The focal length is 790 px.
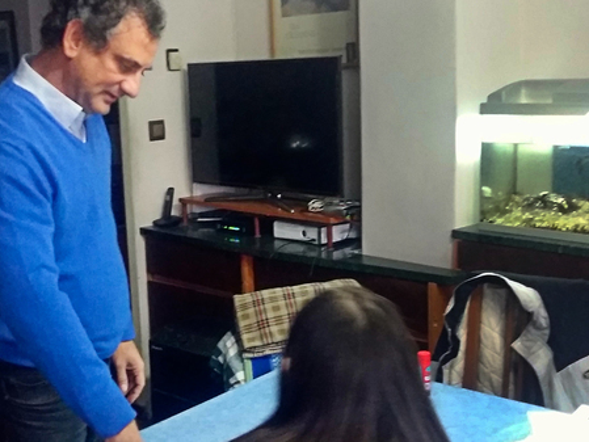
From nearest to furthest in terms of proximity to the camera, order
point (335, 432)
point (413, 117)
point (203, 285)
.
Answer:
point (335, 432)
point (413, 117)
point (203, 285)

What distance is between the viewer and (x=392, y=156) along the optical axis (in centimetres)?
268

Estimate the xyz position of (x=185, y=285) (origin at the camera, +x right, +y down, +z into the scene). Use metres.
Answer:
(-0.45, 0.27, 3.28)

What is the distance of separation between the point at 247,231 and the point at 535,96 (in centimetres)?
125

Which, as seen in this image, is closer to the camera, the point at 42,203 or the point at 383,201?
the point at 42,203

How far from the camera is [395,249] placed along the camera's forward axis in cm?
274

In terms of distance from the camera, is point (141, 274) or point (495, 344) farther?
point (141, 274)

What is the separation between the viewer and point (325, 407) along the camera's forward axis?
2.77 ft

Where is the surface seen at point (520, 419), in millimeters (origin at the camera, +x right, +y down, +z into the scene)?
(427, 375, 1481)

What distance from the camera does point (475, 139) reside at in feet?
8.46

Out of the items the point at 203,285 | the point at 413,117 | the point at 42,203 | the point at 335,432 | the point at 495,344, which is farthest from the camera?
the point at 203,285

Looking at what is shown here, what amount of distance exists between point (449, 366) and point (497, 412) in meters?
0.30

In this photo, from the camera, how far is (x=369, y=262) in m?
2.68

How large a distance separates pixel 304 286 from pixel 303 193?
0.79 metres

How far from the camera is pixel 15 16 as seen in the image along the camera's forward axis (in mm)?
4422

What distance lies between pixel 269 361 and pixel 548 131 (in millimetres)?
1080

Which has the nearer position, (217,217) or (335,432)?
(335,432)

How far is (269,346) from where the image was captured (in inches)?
91.0

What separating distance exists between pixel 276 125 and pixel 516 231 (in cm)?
108

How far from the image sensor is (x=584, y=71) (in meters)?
2.71

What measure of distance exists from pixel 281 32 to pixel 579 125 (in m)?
1.47

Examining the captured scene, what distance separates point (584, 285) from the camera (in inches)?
70.5

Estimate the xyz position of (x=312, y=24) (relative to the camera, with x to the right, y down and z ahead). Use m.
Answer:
(0.07, -0.80, 3.19)
